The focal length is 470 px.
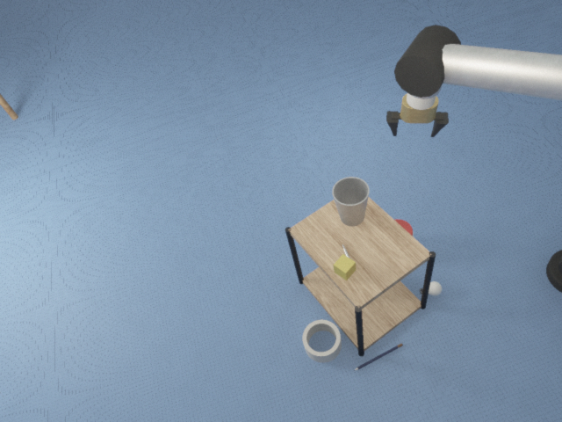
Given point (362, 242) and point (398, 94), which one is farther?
point (398, 94)

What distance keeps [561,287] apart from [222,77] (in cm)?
146.0

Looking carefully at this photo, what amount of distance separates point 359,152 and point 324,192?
20.4 cm

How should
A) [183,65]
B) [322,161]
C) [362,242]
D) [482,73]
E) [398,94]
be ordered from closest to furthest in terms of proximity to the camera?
[482,73] → [362,242] → [322,161] → [398,94] → [183,65]

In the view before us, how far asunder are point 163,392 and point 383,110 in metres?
1.189

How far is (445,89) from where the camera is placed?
1.745 meters

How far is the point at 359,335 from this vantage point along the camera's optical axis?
109.9 centimetres

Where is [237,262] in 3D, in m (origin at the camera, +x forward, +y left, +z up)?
(1.439, 0.132, -0.156)

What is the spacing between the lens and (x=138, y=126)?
1900mm

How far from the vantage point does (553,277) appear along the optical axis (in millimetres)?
1220

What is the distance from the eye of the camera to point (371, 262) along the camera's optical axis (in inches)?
41.85

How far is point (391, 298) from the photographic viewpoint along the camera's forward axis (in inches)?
50.17

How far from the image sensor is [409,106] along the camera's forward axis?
3.528 feet

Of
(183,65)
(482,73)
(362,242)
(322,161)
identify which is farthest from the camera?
(183,65)

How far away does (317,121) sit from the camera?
1.750m

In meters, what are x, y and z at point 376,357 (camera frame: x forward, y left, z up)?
(1.196, -0.241, -0.369)

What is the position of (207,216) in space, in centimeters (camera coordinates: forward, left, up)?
(156.5, 24.2, -1.9)

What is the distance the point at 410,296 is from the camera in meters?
1.269

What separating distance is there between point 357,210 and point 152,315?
0.699m

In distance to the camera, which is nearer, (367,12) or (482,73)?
(482,73)

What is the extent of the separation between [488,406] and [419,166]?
2.461ft

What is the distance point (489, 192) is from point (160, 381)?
110.1cm
